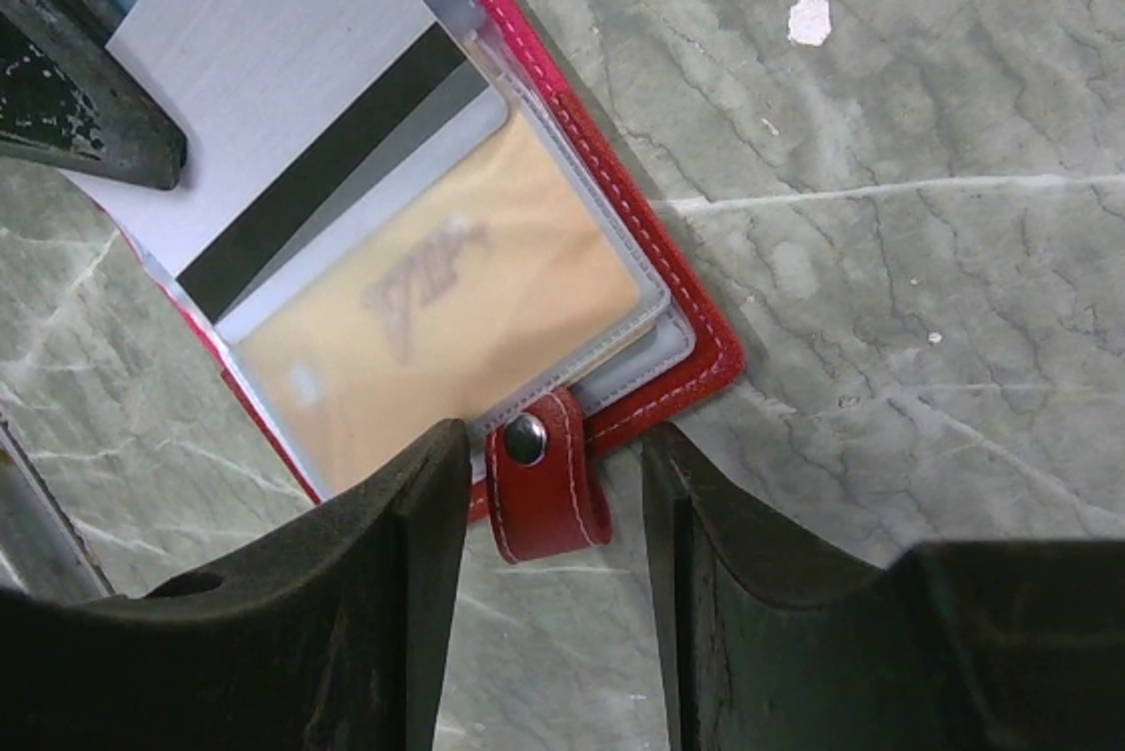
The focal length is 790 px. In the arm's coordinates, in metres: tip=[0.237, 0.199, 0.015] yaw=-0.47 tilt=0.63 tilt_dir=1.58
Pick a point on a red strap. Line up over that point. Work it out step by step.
Red strap: pixel (551, 509)
Where the gripper would land: (569, 427)
Error right in the picture ≈ 0.001 m
Error up in the picture ≈ -0.012 m
Picture right, in the arm's axes = (cos(yaw), sin(yaw)) = (cos(-0.47), sin(-0.47)) = (0.892, -0.453)
Picture up, in the arm's axes = (-sin(yaw), cos(yaw)) = (0.453, 0.892)
Move = error right × picture right + error up × picture up = 0.001 × (0.892, -0.453) + (-0.012) × (0.453, 0.892) = (-0.005, -0.011) m
New position = tip + move = (0.237, 0.199) + (-0.005, -0.011) = (0.232, 0.188) m
Length of the move = √((-0.005)² + (-0.011)²) = 0.012 m
Lined up before moving (within 0.02 m)? 0.012 < 0.02, so yes
